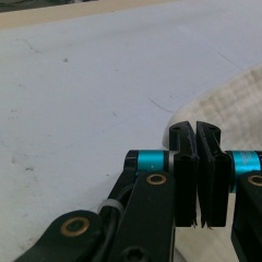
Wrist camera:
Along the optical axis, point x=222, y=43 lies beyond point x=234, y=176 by 269 millimeters.
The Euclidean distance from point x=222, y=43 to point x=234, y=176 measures 326 millimeters.
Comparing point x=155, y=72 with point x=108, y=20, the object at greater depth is point x=108, y=20.
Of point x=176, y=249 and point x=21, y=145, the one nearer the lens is point x=176, y=249.
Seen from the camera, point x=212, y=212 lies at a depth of 79 millimeters.
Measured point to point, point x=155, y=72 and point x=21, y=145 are 161 millimeters apart.
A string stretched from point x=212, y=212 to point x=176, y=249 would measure 88 millimeters.
